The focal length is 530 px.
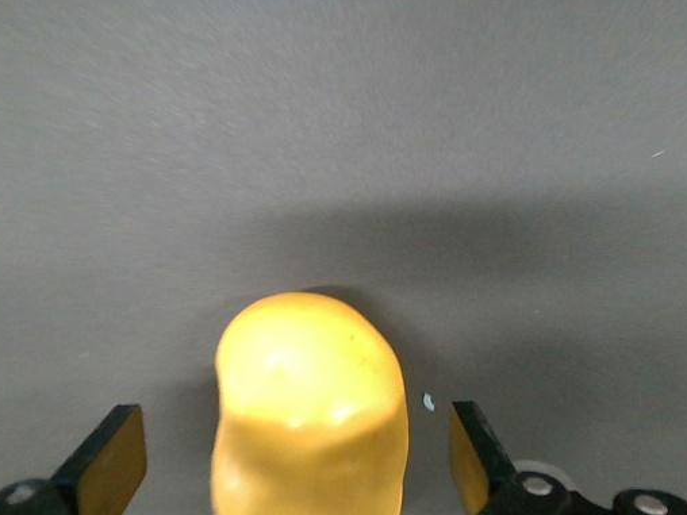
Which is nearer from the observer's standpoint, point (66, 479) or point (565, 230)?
point (66, 479)

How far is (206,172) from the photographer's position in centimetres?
18.1

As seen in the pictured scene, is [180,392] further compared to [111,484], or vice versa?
[180,392]

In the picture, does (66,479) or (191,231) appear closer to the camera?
(66,479)

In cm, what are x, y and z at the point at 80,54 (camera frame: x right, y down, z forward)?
(-9.0, -7.0, 17.4)

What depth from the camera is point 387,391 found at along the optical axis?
0.155 metres

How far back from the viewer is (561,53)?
17.4 centimetres

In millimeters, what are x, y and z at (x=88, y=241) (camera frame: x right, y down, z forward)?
(-92, -6, 185)

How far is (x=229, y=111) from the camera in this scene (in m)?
0.178

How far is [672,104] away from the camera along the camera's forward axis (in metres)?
0.177

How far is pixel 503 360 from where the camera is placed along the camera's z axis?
19.3 cm

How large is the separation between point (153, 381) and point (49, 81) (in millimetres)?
113

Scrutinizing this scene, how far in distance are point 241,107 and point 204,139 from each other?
0.017 m

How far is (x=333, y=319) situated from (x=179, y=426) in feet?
0.274

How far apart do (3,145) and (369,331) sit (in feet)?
0.471

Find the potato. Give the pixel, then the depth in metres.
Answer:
(311, 430), 0.148 metres

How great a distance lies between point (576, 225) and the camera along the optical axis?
184mm

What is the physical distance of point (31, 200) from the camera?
183mm
